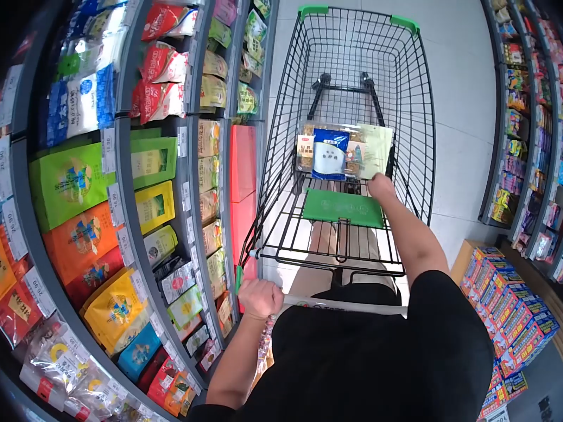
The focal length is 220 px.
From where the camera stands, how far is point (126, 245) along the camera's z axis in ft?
1.41

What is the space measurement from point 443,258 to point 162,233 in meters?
0.87

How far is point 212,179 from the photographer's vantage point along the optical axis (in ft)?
2.98

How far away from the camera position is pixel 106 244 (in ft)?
1.26

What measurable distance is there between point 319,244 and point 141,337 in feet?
3.11

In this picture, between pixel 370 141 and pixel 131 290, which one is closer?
pixel 131 290

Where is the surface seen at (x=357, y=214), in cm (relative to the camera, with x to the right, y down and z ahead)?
(24.0, 0.8, 65.3)

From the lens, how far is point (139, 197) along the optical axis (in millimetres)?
578

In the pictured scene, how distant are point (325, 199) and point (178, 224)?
559 millimetres

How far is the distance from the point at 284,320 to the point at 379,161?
693 mm

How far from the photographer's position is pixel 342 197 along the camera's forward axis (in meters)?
0.73

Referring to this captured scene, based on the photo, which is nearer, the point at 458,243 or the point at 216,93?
the point at 216,93

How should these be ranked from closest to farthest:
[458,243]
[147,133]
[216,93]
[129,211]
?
[129,211] < [147,133] < [216,93] < [458,243]

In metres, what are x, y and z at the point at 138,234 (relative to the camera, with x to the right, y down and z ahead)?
(-0.370, 0.053, 0.462)

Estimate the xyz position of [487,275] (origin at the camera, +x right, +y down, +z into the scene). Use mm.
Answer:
(1258, 374, 815)

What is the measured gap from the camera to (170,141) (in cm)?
63.6

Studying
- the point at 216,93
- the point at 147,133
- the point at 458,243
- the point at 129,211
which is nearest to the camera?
the point at 129,211

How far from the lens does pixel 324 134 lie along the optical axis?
749mm

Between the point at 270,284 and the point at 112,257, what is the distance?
428mm

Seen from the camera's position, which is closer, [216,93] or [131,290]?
[131,290]

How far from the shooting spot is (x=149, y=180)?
1.946ft

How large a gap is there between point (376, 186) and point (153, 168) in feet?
2.30

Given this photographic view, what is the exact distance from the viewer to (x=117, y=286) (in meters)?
0.41
